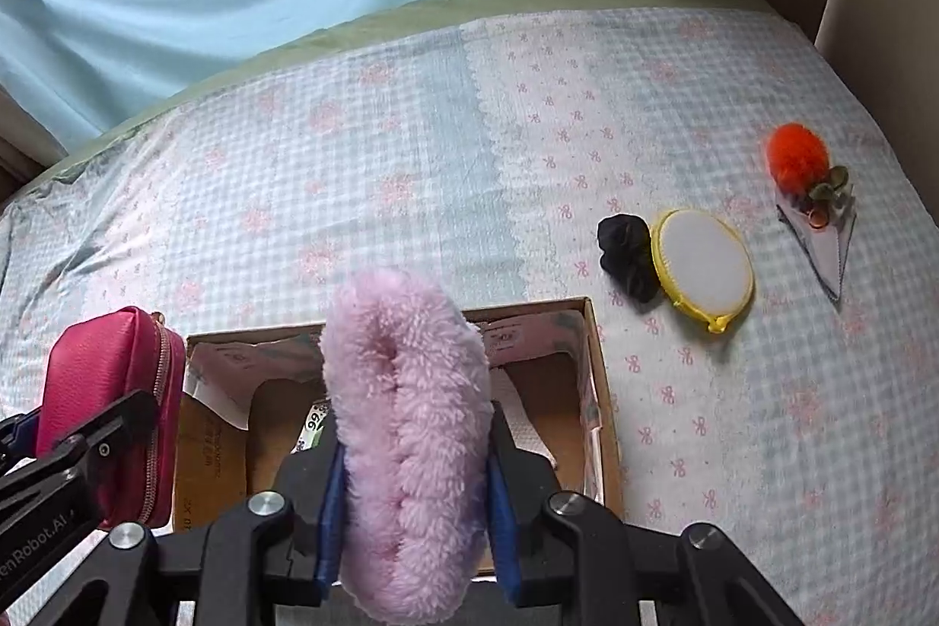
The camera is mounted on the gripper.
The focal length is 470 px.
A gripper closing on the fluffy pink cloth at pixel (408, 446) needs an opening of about 3 centimeters.
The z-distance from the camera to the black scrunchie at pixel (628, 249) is 36 centimeters.
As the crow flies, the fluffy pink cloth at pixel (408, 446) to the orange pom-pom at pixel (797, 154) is 48 centimeters.
